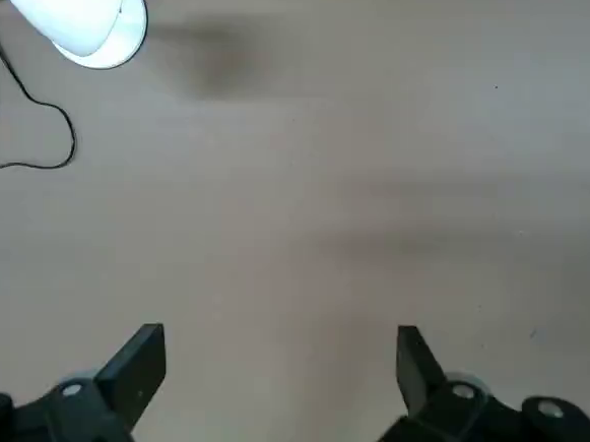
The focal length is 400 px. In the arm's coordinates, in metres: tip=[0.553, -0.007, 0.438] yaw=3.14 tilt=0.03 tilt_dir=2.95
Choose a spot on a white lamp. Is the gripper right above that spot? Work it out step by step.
White lamp: at (78, 6)
Where the gripper would land: (295, 198)
Offset right in the picture ~ -0.153 m
Offset up in the picture ~ 0.177 m
Picture right, in the arm's axes = (cos(yaw), sin(yaw)) = (cos(3.14), sin(3.14)) = (-1.000, 0.002)
Picture up, in the arm's axes = (-sin(yaw), cos(yaw)) = (-0.002, -1.000)
Move = offset right * picture right + offset up * picture up = -0.153 * (-1.000, 0.002) + 0.177 * (-0.002, -1.000) = (0.153, -0.177) m
Goal = tip + move = (0.553, -0.007) + (0.153, -0.177) = (0.706, -0.184) m
Length of the move = sqrt(0.153**2 + (-0.177)**2) = 0.234 m
Lined up (within 0.02 m)? 0.234 >= 0.02, so no
